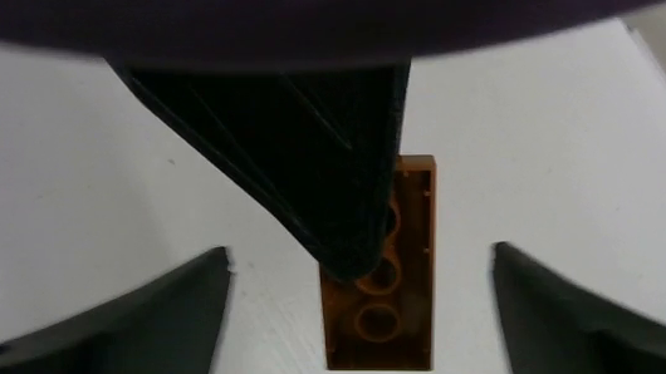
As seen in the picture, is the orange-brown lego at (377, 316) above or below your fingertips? below
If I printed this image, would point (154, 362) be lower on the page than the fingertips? yes
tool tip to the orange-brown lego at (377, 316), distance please about 2.0 centimetres
